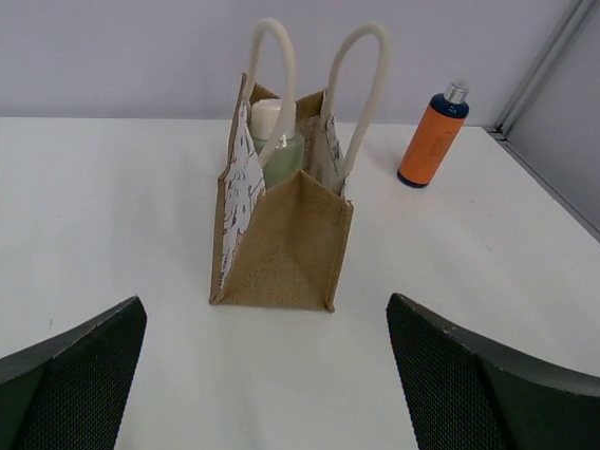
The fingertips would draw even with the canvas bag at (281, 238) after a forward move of 0.186 meters.
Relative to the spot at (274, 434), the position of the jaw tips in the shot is higher.
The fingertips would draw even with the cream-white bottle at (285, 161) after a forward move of 0.259 meters.
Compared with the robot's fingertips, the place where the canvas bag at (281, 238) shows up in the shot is higher.
